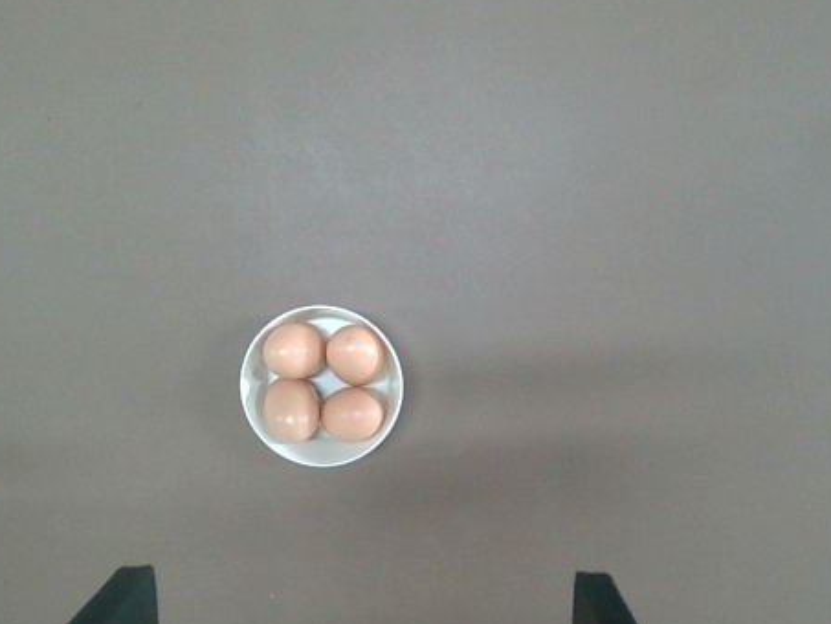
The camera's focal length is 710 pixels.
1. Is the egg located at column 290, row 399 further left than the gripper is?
yes
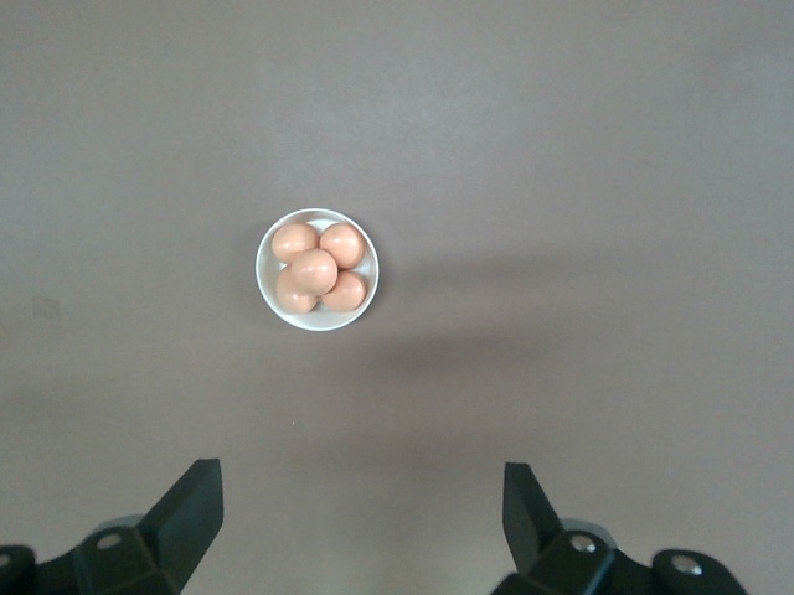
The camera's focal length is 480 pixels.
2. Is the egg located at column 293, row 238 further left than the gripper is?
yes
